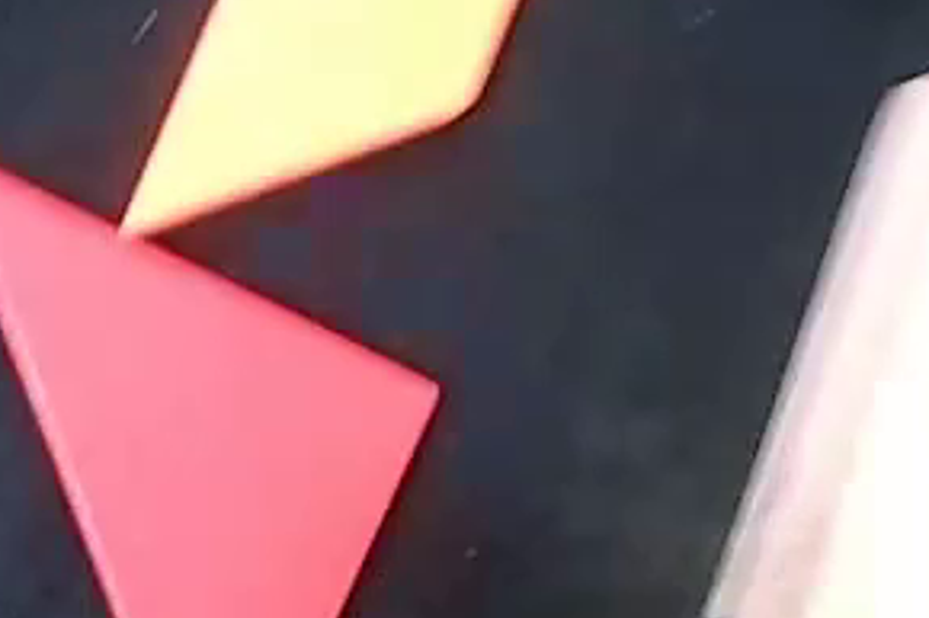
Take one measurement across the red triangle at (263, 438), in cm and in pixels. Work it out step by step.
Real size ≈ 5.1 cm
Endpoints: (75, 512), (421, 376)
Size in pixels = √((421 - 75)² + (512 - 376)²) = 372 px
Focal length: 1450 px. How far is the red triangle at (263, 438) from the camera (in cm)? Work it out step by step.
Depth = focal length × real size / size in pixels = 1450 × 5.1 / 372 = 19.9 cm
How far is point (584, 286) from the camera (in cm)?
20.5
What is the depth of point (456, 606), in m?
0.202
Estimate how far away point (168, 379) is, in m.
0.195
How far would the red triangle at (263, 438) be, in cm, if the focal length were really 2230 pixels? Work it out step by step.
Depth = focal length × real size / size in pixels = 2230 × 5.1 / 372 = 30.6 cm
